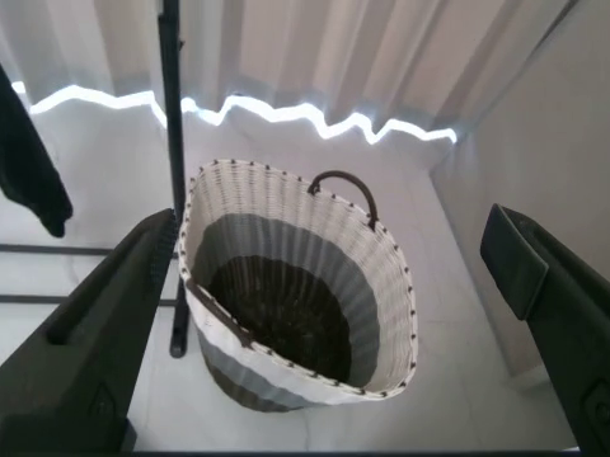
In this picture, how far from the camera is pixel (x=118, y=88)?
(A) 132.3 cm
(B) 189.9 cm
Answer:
(A)
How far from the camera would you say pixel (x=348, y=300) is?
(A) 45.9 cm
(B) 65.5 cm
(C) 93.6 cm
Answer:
(C)
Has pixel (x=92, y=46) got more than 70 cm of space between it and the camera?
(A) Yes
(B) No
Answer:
(A)
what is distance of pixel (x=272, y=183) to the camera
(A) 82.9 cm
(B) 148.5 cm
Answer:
(A)
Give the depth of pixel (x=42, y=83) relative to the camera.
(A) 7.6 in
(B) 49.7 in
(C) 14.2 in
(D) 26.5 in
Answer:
(B)
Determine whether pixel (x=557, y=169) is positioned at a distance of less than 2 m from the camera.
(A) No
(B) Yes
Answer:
(B)
